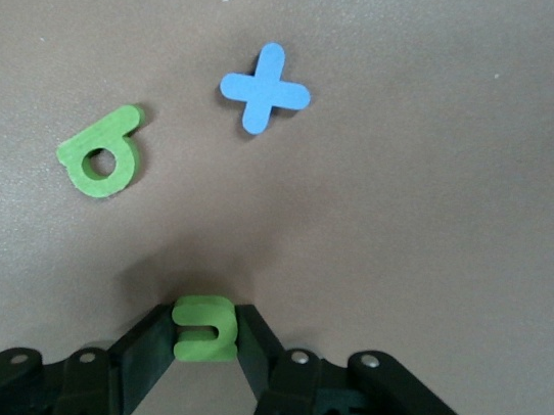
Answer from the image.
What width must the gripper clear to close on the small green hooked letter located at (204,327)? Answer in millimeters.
22
